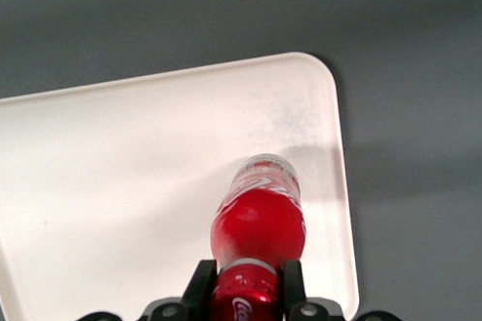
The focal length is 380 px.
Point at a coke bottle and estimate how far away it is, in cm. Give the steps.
Pixel: (256, 221)
Edges: (213, 255), (300, 257)
Size in the image = √((300 - 213)² + (257 - 255)²) = 87 px
True size ≈ 4.1 cm
Distance from the camera = focal length × true size / size in the image = 380 × 4.1 / 87 = 17.9 cm
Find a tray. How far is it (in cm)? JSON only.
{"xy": [98, 181], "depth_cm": 36.0}
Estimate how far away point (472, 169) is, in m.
0.326
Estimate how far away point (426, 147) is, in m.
0.325
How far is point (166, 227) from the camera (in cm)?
36.5
